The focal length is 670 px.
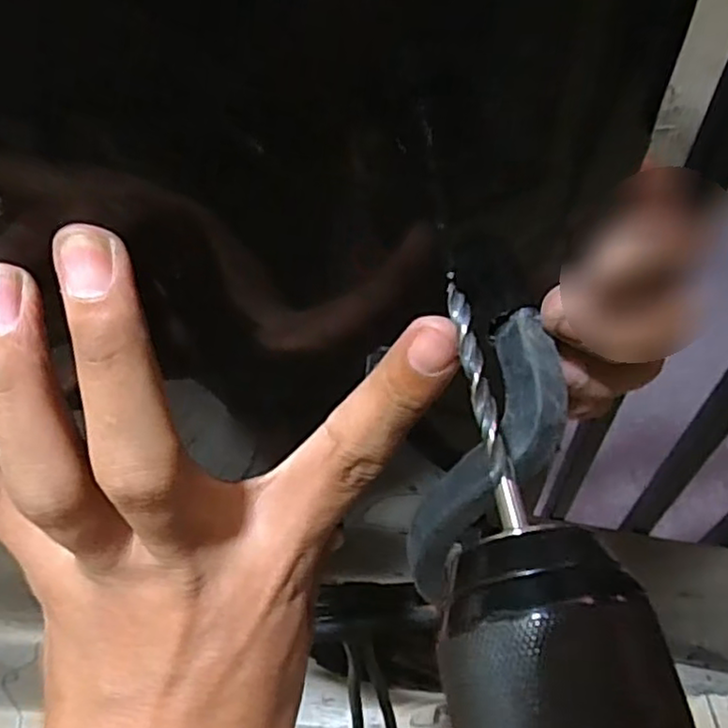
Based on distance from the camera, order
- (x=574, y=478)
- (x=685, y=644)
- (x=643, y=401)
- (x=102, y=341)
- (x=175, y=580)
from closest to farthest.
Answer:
(x=102, y=341)
(x=175, y=580)
(x=574, y=478)
(x=685, y=644)
(x=643, y=401)

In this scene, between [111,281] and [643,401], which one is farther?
[643,401]

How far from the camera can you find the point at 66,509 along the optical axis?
0.158 metres

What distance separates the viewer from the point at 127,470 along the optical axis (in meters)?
0.149

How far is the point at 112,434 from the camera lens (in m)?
0.147

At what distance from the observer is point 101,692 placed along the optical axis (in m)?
0.183

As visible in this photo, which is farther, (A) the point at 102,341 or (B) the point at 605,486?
(B) the point at 605,486

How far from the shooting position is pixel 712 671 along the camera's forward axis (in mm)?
1171

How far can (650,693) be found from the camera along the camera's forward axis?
0.357 ft

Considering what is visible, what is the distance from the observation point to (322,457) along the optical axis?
0.183 meters

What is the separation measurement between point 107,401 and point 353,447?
0.063 m

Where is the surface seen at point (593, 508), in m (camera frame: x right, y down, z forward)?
(0.506, 0.320, 1.468)

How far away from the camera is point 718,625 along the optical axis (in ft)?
3.316

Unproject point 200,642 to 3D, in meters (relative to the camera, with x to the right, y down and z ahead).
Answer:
(-0.045, 0.077, 0.184)

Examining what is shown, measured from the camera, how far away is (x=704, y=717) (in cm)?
113.5

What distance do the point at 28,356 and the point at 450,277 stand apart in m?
0.099

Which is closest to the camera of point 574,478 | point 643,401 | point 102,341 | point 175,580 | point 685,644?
point 102,341

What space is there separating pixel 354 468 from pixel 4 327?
91 millimetres

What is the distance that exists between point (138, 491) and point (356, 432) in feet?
0.184

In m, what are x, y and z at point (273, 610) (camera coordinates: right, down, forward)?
(-0.026, 0.070, 0.190)

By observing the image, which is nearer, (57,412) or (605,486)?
(57,412)

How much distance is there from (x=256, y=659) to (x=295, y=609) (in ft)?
0.056
